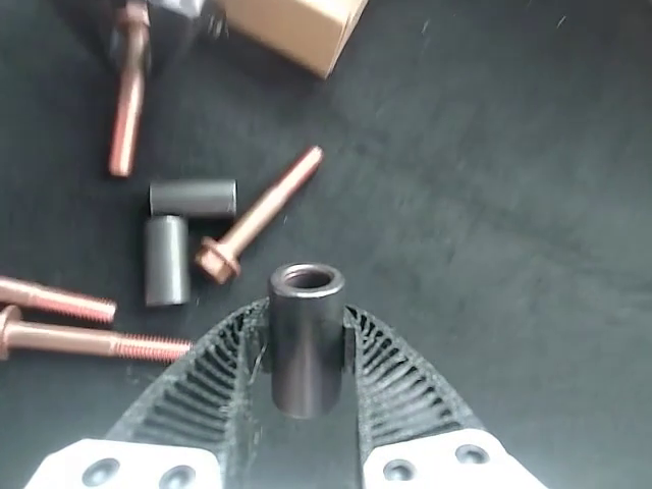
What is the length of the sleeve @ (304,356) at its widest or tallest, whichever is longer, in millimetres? about 41 mm
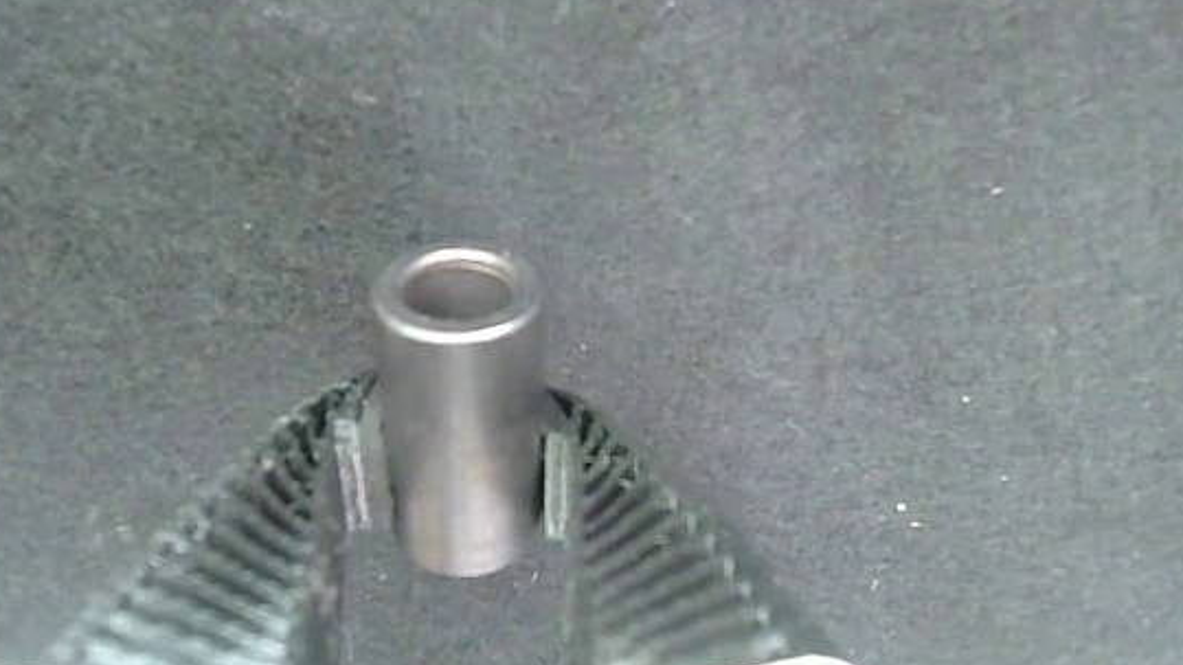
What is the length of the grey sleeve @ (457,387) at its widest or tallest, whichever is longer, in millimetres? about 39 mm
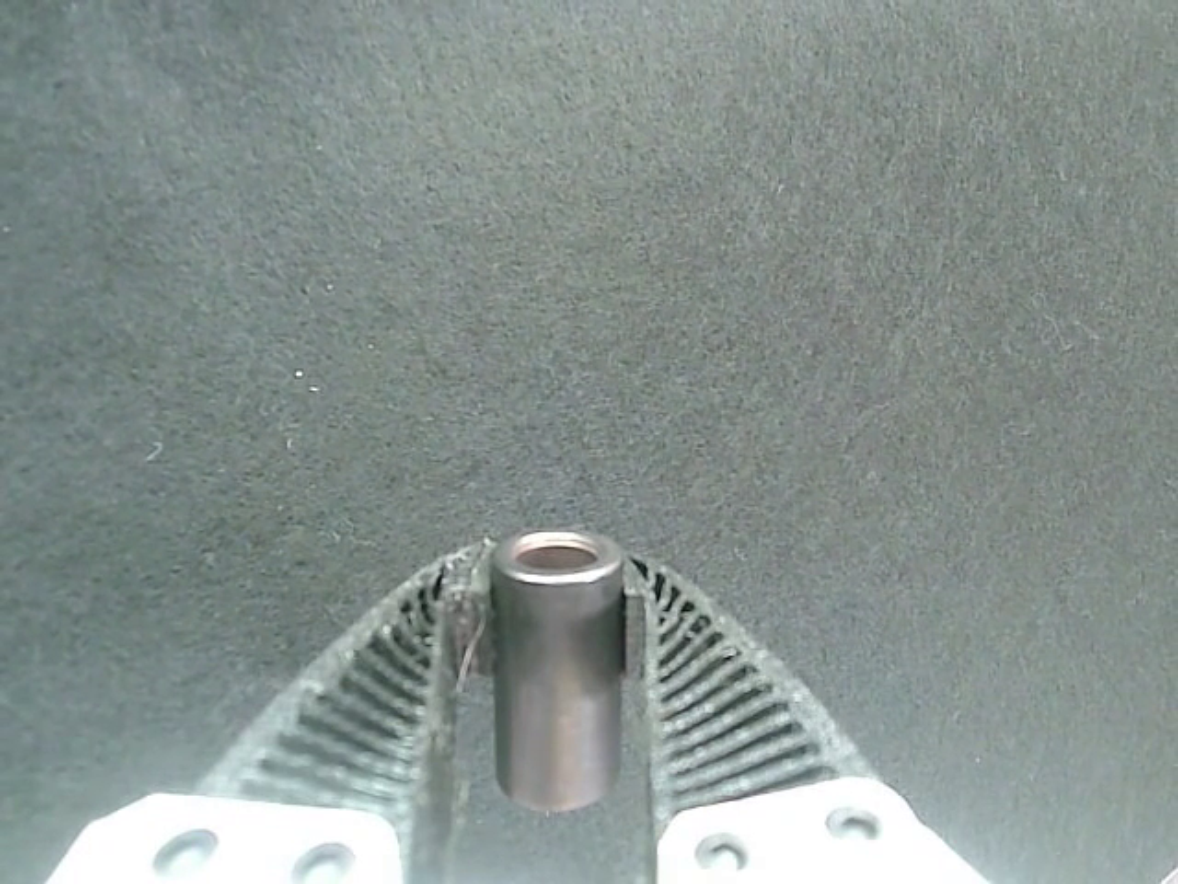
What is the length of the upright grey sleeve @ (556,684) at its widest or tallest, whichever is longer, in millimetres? about 41 mm
